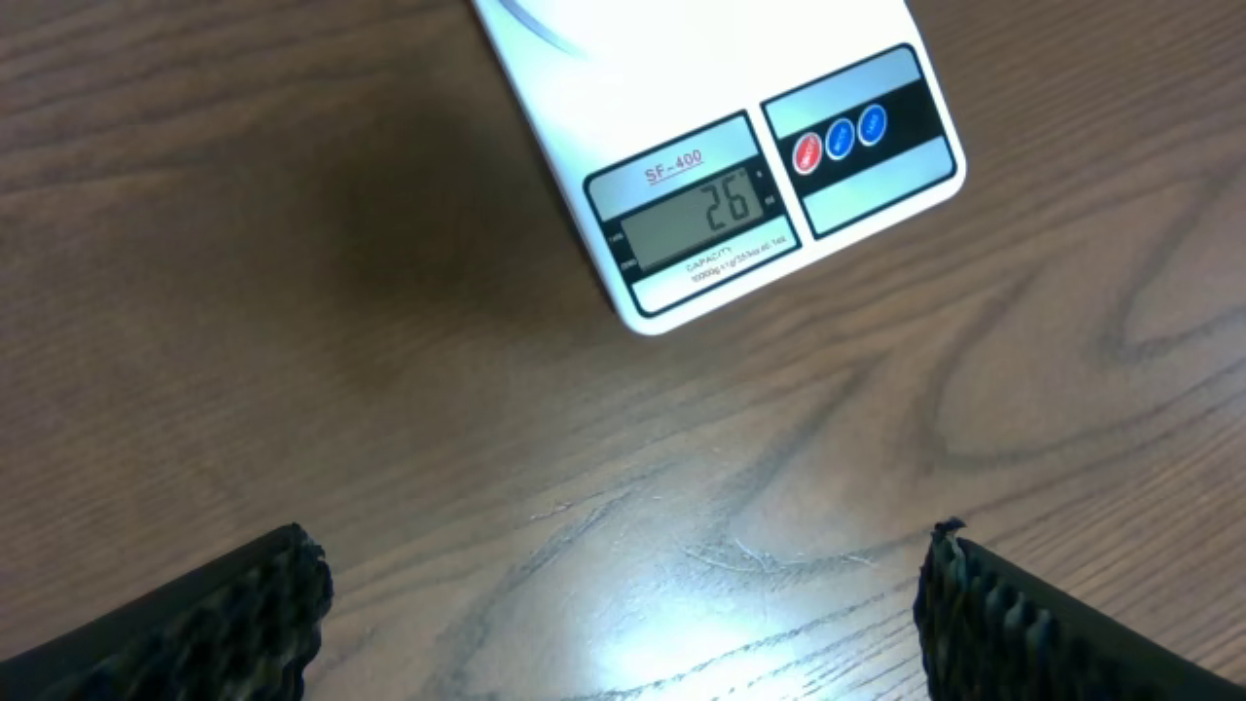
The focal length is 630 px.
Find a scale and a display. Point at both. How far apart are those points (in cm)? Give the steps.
Scale: at (742, 119), depth ≈ 23.3 cm
Display: at (715, 207), depth ≈ 23.2 cm
Gap in the image plane ≈ 3.4 cm
Depth gap = 23.3 − 23.2 = 0.1 cm
Distance = √(gap in the image plane² + depth gap²) = √(3.4² + 0.1²) = 3.4 cm
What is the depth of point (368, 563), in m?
0.23
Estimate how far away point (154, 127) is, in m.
0.23
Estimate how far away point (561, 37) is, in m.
0.23
